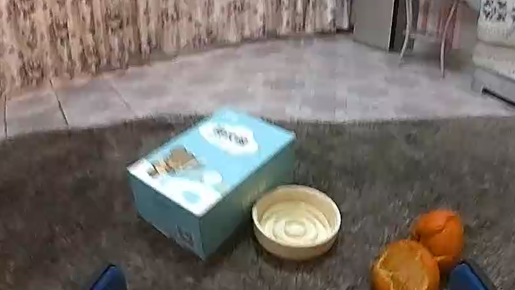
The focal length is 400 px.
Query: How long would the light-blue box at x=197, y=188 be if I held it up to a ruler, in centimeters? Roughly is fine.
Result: About 12 centimeters
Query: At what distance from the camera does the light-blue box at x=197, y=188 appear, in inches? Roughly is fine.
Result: About 10 inches
